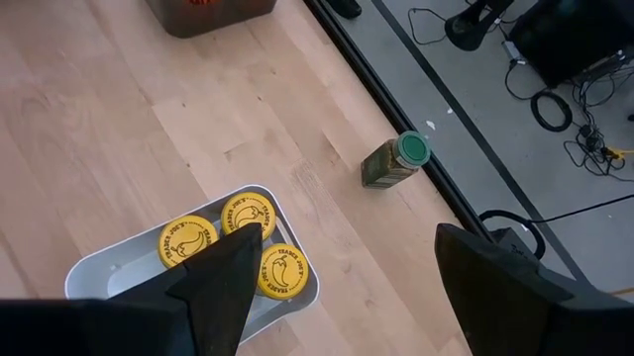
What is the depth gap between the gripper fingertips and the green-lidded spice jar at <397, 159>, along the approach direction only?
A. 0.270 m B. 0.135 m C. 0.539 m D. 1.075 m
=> A
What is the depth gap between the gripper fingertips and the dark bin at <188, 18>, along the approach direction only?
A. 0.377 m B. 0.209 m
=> A
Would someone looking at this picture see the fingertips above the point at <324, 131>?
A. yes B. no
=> B
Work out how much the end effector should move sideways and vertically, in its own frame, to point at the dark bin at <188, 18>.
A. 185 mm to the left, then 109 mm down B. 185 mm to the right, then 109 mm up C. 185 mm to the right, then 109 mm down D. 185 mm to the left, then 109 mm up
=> D
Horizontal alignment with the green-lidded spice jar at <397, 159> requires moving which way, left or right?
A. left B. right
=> B
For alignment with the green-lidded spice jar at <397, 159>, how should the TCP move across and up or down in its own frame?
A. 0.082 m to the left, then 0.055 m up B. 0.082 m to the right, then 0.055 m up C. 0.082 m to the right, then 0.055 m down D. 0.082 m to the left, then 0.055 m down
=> C
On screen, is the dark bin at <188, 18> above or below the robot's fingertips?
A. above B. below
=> A
